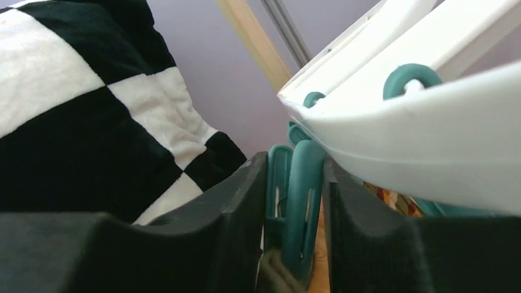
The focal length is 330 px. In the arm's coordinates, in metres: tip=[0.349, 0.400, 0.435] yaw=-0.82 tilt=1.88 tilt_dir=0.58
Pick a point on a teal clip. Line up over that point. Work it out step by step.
Teal clip: at (308, 159)
Where the gripper would land: (294, 162)
Error right in the image ≈ 0.010 m
Error up in the image ≈ -0.010 m
Image right, in the arm's axes = (cos(yaw), sin(yaw)) = (cos(-0.82), sin(-0.82)) = (0.682, -0.731)
Image up, in the arm's axes = (-sin(yaw), cos(yaw)) = (0.731, 0.682)
Move = error right · image right + error up · image up = 0.010 · (0.682, -0.731) + (-0.010) · (0.731, 0.682) = (0.000, -0.014) m
Goal = tip + move = (0.349, 0.400) + (0.000, -0.014) = (0.349, 0.386) m
Length of the move = √(0.000² + (-0.014)²) = 0.014 m
Already lined up (within 0.02 m)? 0.014 < 0.02, so yes
